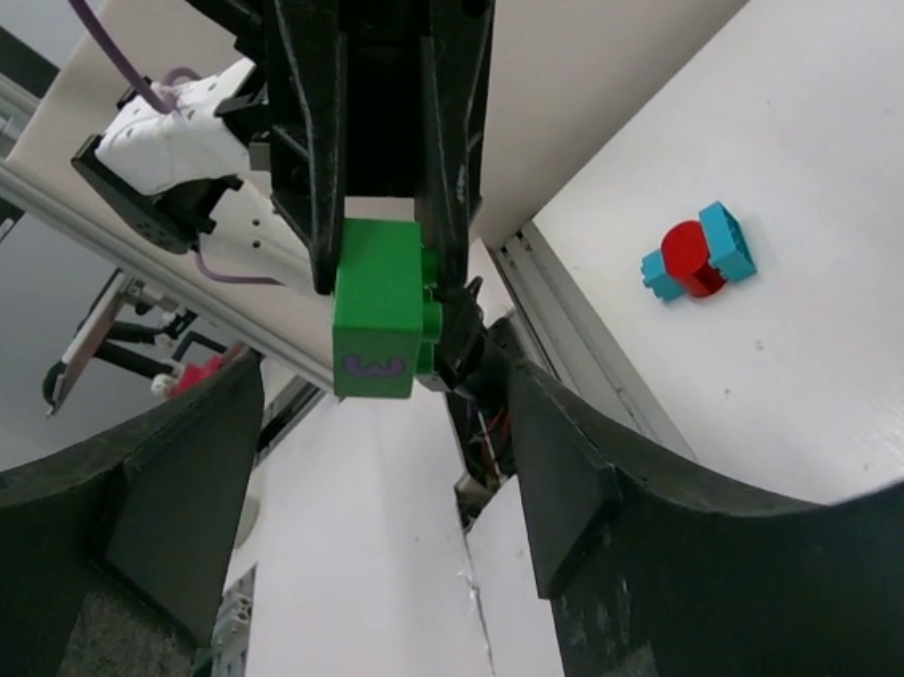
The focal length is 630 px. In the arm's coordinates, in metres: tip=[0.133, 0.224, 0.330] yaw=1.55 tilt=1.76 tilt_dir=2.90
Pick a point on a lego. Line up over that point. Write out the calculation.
Lego: at (381, 309)
Going straight down, the gripper lands: below the picture
Gap right in the picture ≈ 0.016 m
Gap up in the picture ≈ -0.006 m (measured in the arm's xy plane; from this camera angle, the point appears above the landing spot)
Picture right, in the arm's axes = (cos(yaw), sin(yaw)) = (cos(1.55), sin(1.55)) = (0.021, 1.000)
Picture up, in the arm's axes = (-sin(yaw), cos(yaw)) = (-1.000, 0.021)
Move = gap right × picture right + gap up × picture up = 0.016 × (0.021, 1.000) + (-0.006) × (-1.000, 0.021) = (0.006, 0.016) m
Target = tip + move = (0.133, 0.224) + (0.006, 0.016) = (0.139, 0.240) m
Distance to move = √(0.006² + 0.016²) = 0.017 m
Lined up to begin with (within 0.02 m)? 0.017 < 0.02, so yes
